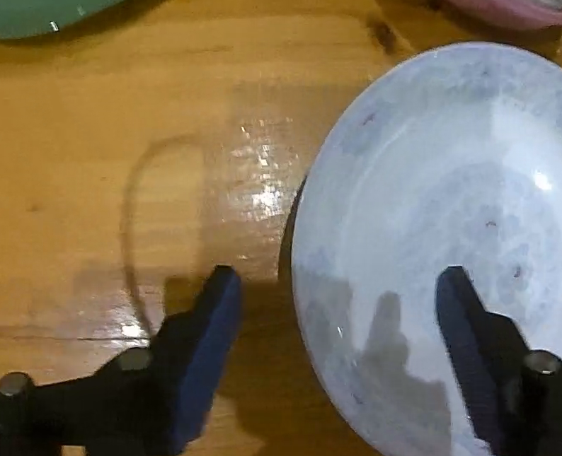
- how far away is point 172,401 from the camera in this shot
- about 7.6 cm
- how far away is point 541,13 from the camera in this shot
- about 13.4 cm
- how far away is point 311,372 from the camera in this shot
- about 16.8 cm
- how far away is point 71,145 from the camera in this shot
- about 16.5 cm
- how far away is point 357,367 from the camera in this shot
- about 15.2 cm
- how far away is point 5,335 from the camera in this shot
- about 15.6 cm
